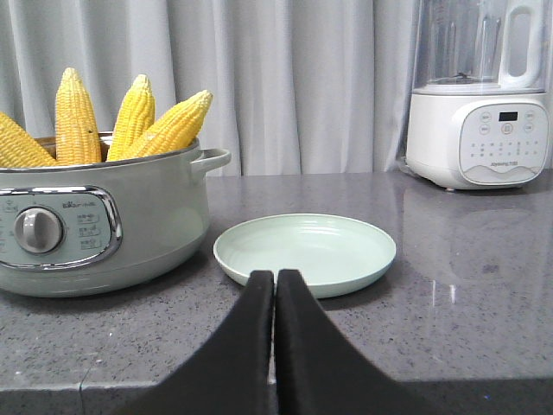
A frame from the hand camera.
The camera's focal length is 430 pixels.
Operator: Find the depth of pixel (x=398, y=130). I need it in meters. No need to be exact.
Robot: 0.89 m
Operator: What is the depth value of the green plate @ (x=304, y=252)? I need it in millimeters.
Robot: 495 mm
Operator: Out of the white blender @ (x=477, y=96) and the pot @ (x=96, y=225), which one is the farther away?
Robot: the white blender
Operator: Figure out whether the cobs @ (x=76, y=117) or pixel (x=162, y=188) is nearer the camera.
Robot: pixel (x=162, y=188)
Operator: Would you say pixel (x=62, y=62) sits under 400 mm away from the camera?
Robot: no
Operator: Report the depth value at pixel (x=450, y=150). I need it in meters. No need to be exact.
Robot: 0.71 m
